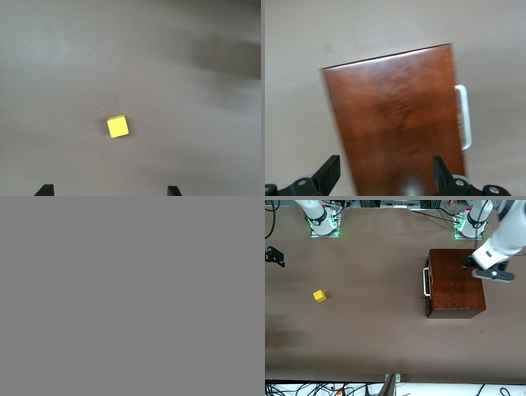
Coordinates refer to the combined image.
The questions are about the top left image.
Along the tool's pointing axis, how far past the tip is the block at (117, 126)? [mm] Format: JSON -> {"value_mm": 367}
